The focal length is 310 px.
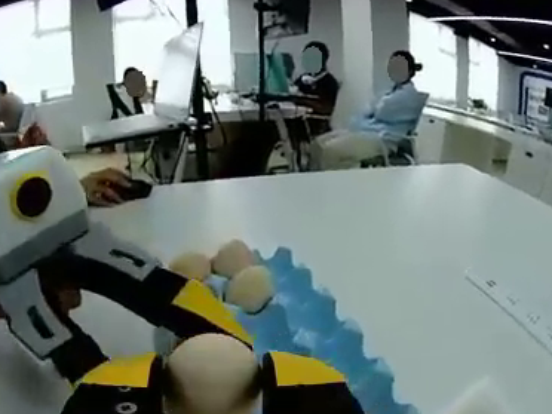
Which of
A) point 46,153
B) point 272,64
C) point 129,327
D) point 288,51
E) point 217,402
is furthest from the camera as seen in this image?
point 288,51

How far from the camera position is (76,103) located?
3562 mm

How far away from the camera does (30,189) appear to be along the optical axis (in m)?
0.128

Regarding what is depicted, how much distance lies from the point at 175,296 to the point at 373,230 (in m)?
0.387

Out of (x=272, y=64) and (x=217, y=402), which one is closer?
(x=217, y=402)

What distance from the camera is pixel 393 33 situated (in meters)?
3.681

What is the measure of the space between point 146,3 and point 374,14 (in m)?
3.163

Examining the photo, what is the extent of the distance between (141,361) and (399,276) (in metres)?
0.348

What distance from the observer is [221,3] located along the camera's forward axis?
3775mm

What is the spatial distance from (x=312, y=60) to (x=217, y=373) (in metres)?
2.738

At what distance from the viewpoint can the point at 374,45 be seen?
3.621m

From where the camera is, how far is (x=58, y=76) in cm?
332.3

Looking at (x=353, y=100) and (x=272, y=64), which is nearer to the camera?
(x=272, y=64)

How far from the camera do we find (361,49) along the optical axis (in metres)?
3.796

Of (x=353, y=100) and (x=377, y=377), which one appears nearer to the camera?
(x=377, y=377)

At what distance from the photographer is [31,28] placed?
2.872m

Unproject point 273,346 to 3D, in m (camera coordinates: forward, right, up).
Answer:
(0.229, 0.002, -0.109)

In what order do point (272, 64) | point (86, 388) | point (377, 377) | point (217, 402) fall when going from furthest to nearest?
point (272, 64), point (377, 377), point (217, 402), point (86, 388)

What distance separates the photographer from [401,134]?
1984mm

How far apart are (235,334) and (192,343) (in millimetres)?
42

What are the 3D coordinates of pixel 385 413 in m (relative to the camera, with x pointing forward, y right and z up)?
(0.175, 0.084, -0.141)

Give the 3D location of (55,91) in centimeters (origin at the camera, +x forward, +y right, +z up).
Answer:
(337.8, -302.7, 169.0)

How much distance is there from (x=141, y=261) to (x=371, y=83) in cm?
421.9
